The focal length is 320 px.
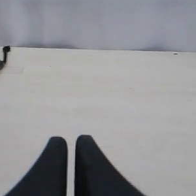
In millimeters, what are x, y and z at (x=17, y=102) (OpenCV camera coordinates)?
(-141, 8, 559)

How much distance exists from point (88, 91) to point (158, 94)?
0.127 metres

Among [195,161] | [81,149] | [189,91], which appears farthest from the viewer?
[189,91]

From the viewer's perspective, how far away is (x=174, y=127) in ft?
1.714

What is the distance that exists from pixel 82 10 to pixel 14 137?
343 millimetres

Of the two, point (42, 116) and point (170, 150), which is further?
point (42, 116)

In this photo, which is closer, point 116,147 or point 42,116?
point 116,147

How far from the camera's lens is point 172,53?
745mm

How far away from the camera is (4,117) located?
1.705 feet

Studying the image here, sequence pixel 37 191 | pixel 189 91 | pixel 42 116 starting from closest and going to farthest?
pixel 37 191 → pixel 42 116 → pixel 189 91

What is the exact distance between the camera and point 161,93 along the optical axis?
0.603 m

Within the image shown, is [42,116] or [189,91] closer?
[42,116]

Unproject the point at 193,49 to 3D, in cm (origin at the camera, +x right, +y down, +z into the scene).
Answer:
(20.9, -10.9, 74.3)

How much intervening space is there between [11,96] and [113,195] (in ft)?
1.712

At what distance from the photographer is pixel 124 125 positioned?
519 millimetres

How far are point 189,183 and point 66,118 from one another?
20.5 cm

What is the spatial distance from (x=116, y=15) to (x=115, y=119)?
10.71 inches

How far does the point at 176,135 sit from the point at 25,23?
0.419 metres

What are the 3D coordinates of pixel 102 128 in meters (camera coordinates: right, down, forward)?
(0.006, 0.047, 0.510)

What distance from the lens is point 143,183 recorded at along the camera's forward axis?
423 millimetres

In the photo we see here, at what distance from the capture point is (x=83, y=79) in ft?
2.082

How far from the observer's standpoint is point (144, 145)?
48.3 centimetres

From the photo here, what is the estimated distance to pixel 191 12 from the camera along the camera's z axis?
27.22 inches
